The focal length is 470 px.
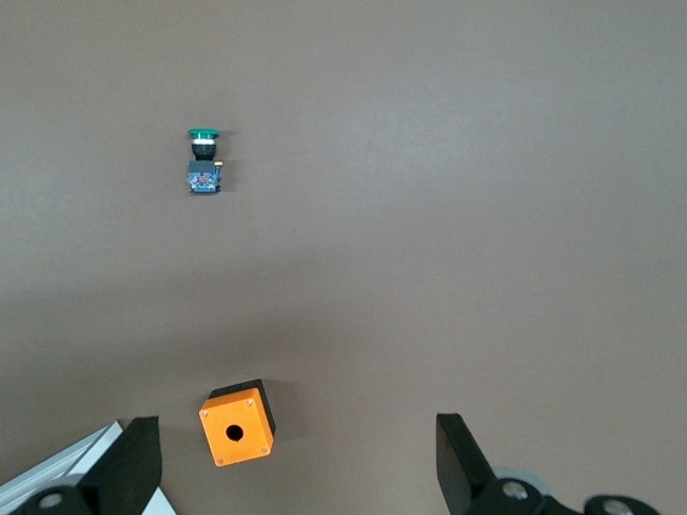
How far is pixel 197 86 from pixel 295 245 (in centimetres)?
23.6

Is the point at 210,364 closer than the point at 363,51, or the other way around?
the point at 363,51

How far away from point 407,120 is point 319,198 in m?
0.15

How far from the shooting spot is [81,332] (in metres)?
0.63

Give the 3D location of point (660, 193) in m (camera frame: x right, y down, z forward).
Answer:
(0.405, -0.082, 0.605)

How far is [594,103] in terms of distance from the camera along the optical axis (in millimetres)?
588

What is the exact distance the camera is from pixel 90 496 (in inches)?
4.38

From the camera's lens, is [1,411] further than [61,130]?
Yes

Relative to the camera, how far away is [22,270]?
616mm

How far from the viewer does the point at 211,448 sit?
0.59 meters

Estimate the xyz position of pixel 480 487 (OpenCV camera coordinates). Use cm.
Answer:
(3.3, 5.6, 11.5)

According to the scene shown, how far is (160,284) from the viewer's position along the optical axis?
62.0cm

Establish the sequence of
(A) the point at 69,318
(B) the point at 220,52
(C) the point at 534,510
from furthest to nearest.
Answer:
1. (A) the point at 69,318
2. (B) the point at 220,52
3. (C) the point at 534,510

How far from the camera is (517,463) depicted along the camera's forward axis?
660 millimetres

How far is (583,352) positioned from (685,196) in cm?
23.8

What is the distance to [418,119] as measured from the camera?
0.59 metres

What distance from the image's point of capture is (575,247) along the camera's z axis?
615 millimetres

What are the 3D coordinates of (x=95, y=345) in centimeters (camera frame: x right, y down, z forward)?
(-34.0, 12.1, 63.2)

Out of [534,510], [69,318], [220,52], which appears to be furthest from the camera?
[69,318]

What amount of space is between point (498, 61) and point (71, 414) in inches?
29.18

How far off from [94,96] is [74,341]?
1.078 feet

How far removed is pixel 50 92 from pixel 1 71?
6.7 cm
